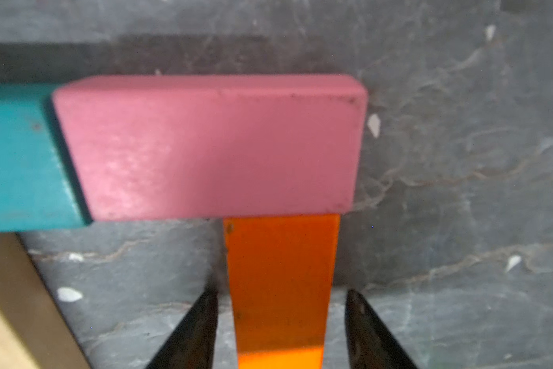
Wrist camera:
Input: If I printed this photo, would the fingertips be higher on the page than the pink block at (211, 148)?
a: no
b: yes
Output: a
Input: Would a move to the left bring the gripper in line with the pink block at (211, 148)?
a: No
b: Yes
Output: b
